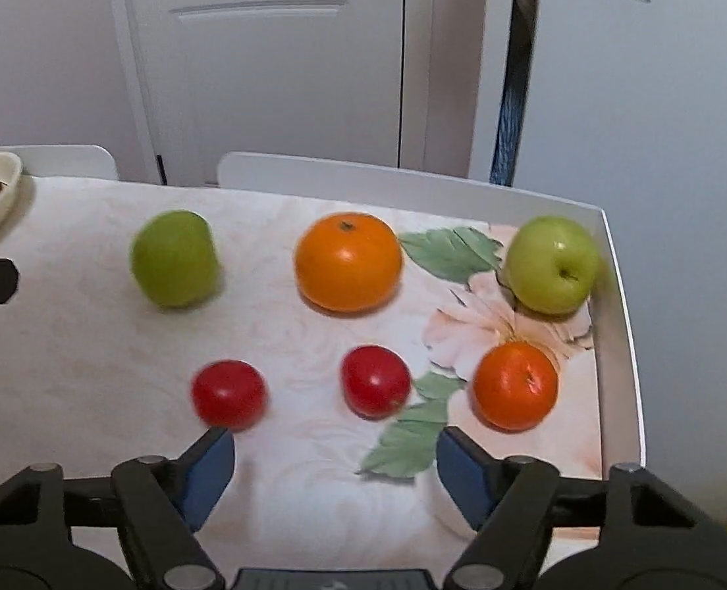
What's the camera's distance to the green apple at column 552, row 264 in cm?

24.4

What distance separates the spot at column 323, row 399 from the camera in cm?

22.4

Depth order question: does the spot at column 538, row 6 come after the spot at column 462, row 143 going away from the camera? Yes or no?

no

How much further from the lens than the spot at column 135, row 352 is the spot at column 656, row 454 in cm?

31.1

